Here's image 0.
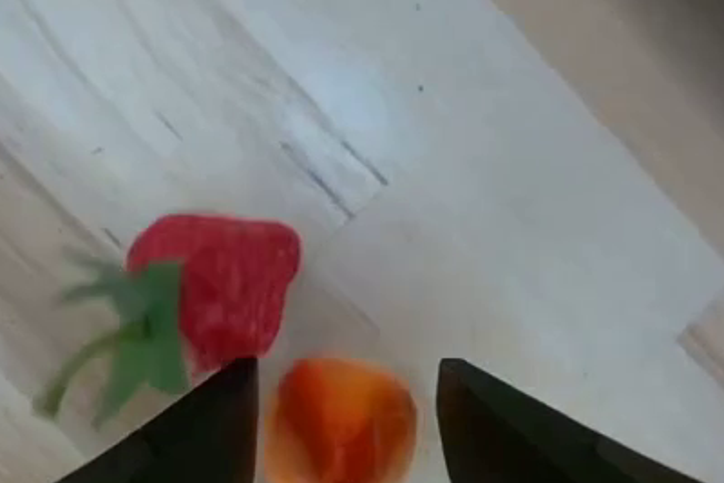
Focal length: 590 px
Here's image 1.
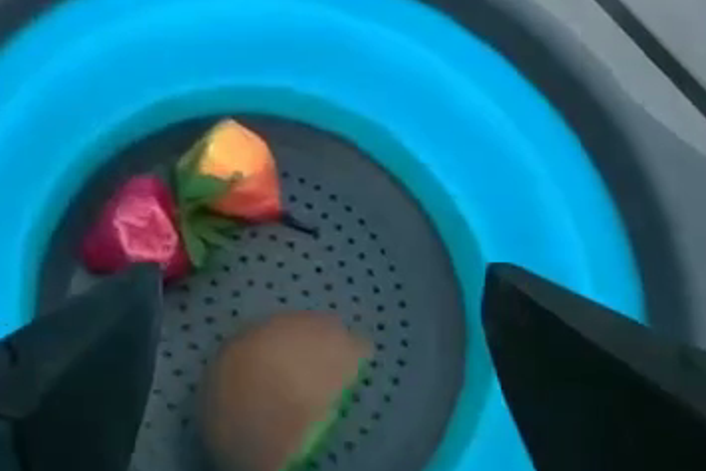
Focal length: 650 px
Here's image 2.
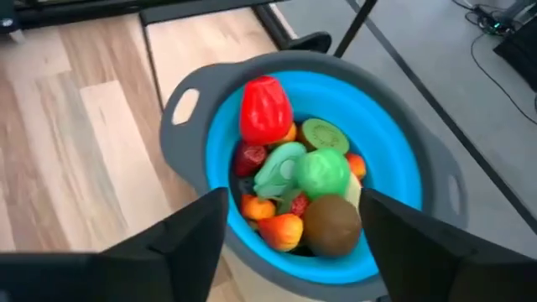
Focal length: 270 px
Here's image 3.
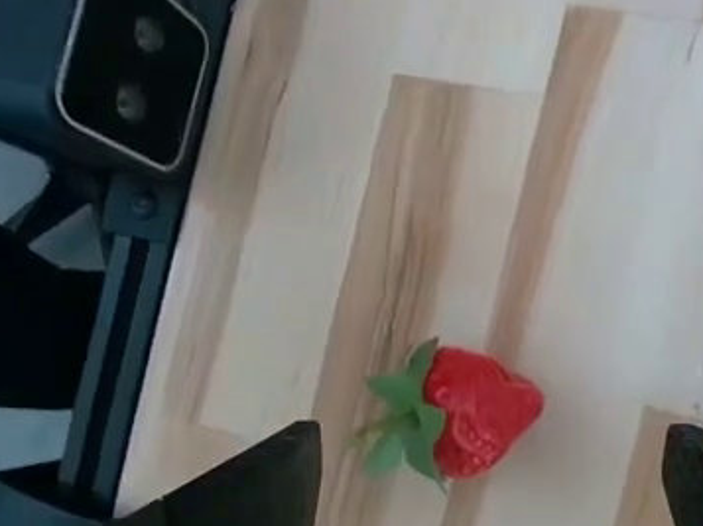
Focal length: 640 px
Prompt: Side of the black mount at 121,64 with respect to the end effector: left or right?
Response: left

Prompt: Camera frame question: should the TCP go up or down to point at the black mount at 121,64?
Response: up

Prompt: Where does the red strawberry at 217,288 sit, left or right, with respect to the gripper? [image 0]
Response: left

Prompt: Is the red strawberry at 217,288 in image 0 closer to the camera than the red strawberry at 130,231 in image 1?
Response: yep

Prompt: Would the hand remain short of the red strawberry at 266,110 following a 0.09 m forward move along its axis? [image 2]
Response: yep

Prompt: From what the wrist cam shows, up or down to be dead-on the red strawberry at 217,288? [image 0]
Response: up

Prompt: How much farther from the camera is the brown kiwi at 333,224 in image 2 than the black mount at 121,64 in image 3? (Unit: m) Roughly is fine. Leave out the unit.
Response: 0.05

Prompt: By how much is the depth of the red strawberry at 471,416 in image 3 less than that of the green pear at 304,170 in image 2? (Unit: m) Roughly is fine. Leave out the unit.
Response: 0.09

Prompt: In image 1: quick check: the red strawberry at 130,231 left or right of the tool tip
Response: left

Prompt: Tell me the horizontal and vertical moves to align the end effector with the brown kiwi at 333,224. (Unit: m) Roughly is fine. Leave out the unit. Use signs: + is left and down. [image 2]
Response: (-0.04, 0.07)

